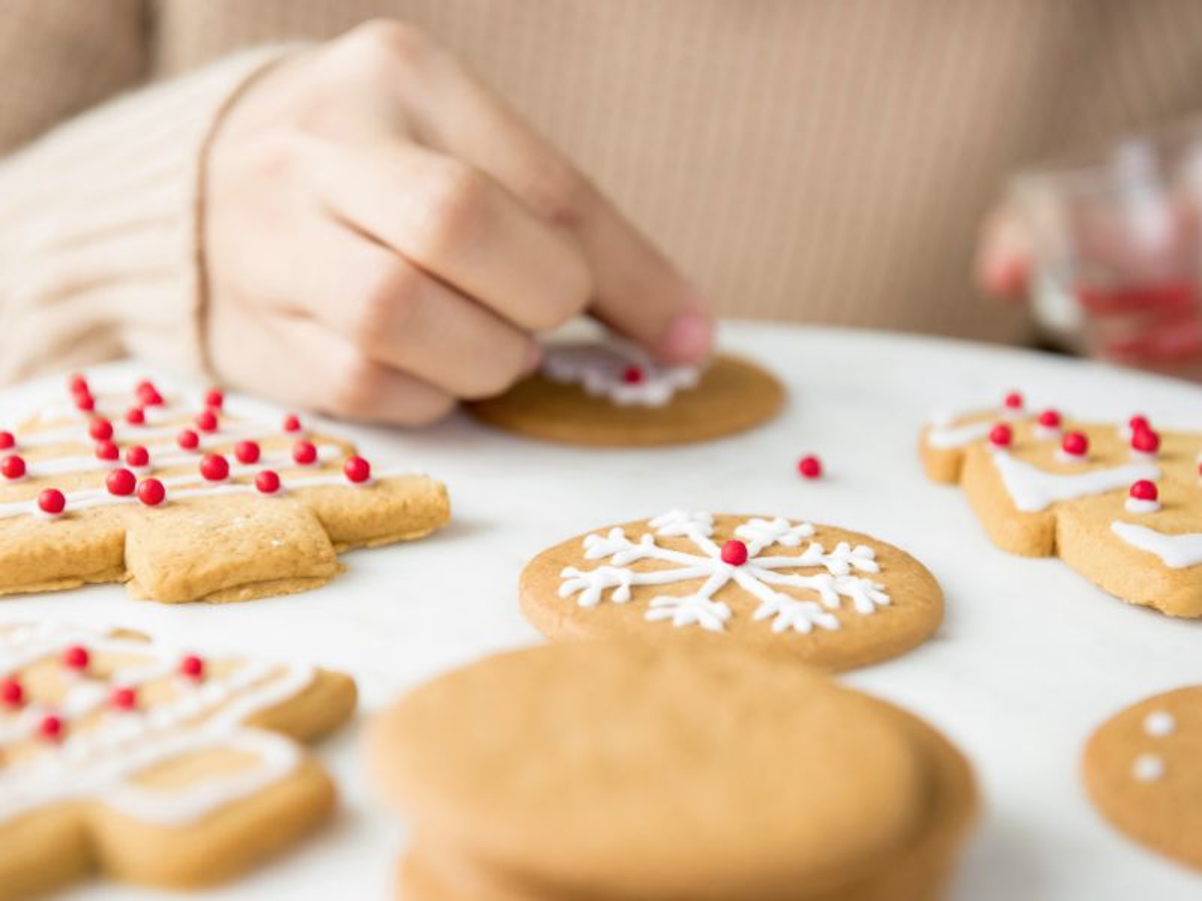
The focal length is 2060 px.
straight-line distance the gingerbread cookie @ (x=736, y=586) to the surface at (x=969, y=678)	44mm.
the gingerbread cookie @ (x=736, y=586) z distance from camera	366mm.
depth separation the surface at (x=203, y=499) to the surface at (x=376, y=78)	69mm.
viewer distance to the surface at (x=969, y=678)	348mm.
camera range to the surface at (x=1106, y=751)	320mm.
